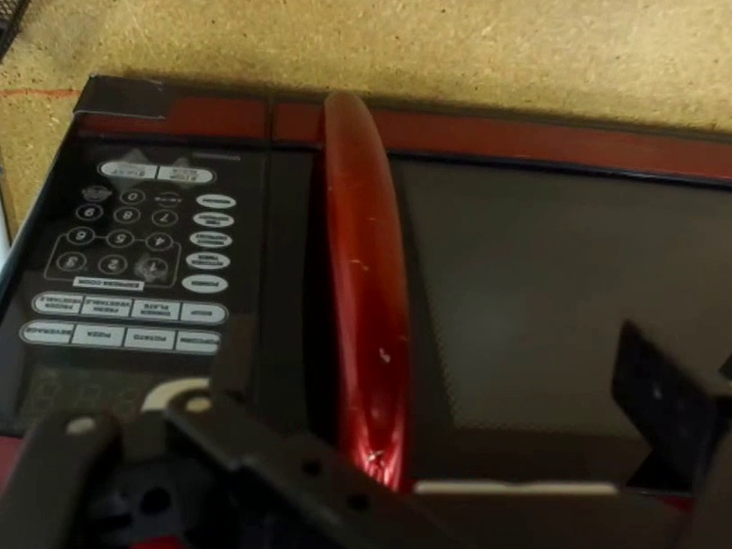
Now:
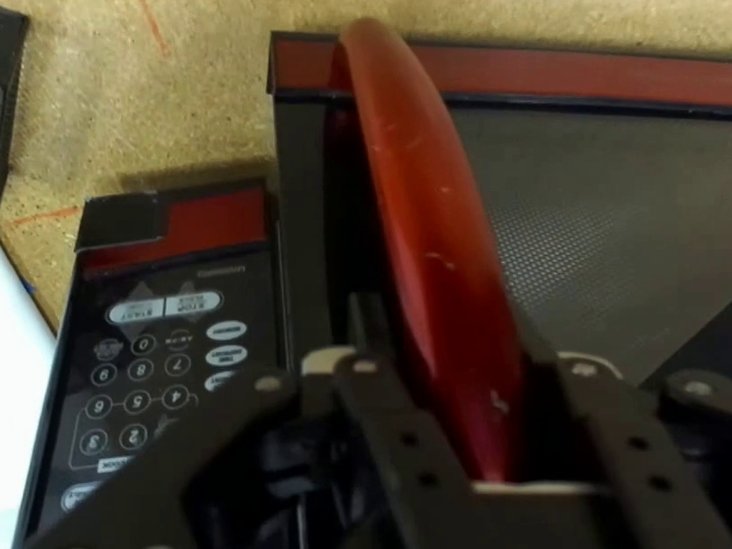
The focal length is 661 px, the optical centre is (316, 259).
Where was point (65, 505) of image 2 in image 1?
[36, 307]
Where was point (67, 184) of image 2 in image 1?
[70, 63]
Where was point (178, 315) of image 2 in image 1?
[170, 181]
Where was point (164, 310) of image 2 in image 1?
[157, 174]
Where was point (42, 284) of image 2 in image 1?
[11, 167]
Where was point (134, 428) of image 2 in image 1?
[114, 258]
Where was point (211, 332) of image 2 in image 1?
[201, 199]
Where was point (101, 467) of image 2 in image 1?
[77, 282]
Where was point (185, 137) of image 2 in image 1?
[198, 43]
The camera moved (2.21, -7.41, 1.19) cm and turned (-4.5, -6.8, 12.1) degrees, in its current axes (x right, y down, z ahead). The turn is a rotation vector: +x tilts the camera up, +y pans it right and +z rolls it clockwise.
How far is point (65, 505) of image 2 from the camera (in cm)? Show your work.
Same point in image 1: (36, 307)
Lens distortion: small
Without the rotation = (36, 307) rotated by (4.5, 6.8, -12.1) degrees = (135, 301)
Parallax in y = 301 - 505 = -204 px
Pixels from centre = 301 - 259 = 42 px
Depth = (focal length * move down - pixels from centre * move ahead) / parallax = (661 * (-7.41) - 42 * 1.19) / (-204) = (-4898.01 - 49.98) / (-204) = -4947.99 / (-204) = 24.3 cm
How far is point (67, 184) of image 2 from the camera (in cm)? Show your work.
Same point in image 1: (70, 63)
Lens distortion: small
Without the rotation = (70, 63) rotated by (4.5, 6.8, -12.1) degrees = (111, 62)
Parallax in y = 62 - 184 = -122 px
Pixels from centre = 62 - 259 = -197 px
Depth = (focal length * move down - pixels from centre * move ahead) / parallax = (661 * (-7.41) - (-197) * 1.19) / (-122) = (-4898.01 - (-234.43)) / (-122) = -4663.58 / (-122) = 38.2 cm
